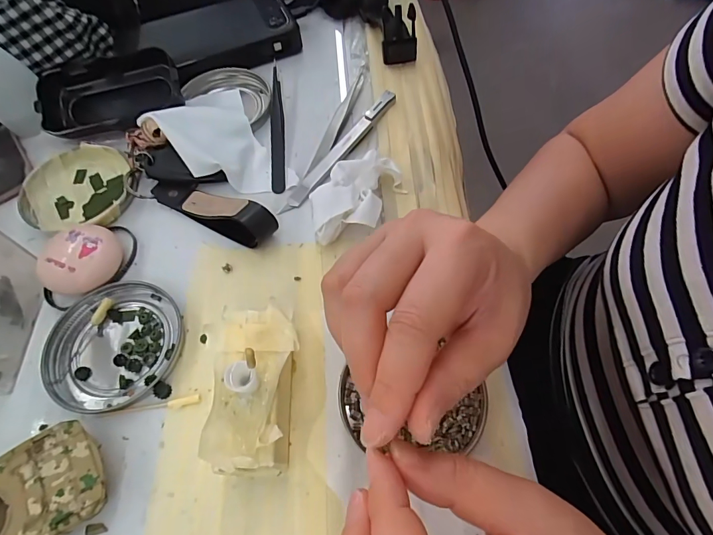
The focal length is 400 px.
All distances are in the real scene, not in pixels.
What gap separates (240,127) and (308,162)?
6.4 cm

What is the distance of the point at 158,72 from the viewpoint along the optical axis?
0.333 metres

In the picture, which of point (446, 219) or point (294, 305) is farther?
point (294, 305)

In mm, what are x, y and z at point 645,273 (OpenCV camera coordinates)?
(160, 3, 218)

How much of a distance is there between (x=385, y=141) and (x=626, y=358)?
222 mm

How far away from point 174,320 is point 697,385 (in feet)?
0.946

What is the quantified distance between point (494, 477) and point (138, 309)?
0.229 metres

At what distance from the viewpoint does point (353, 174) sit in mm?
285

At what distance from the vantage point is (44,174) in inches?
12.37

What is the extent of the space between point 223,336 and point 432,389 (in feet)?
0.410

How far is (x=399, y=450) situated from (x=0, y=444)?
0.766ft

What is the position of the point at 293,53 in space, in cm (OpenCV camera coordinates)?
(-5.8, -19.9, 37.5)

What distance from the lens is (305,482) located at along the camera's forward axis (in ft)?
0.692

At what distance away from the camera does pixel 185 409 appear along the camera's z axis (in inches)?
9.09

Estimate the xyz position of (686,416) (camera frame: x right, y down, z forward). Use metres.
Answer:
(0.164, 0.074, 0.195)

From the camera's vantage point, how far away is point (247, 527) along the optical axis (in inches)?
7.95

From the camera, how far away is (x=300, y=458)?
0.710ft

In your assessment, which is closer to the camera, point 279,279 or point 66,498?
point 66,498

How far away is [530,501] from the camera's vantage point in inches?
5.55

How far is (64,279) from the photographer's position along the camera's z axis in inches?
9.97

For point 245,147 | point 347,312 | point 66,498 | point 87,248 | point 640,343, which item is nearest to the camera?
point 347,312

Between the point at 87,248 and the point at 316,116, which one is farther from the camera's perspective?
the point at 316,116

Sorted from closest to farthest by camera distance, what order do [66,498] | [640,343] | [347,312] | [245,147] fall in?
1. [347,312]
2. [66,498]
3. [640,343]
4. [245,147]
